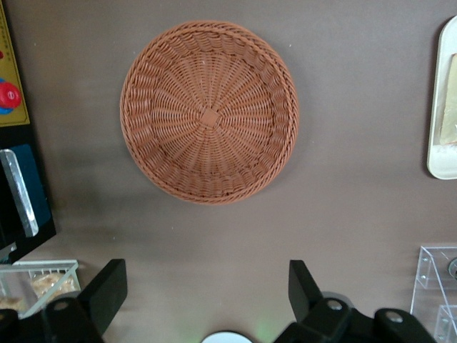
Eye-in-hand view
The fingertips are 0.365 meters off the table.
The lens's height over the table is 0.503 meters.
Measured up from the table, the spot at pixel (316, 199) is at 0.000 meters.
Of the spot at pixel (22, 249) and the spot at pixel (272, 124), the spot at pixel (272, 124) is lower.
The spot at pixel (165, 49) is 0.037 meters above the table.
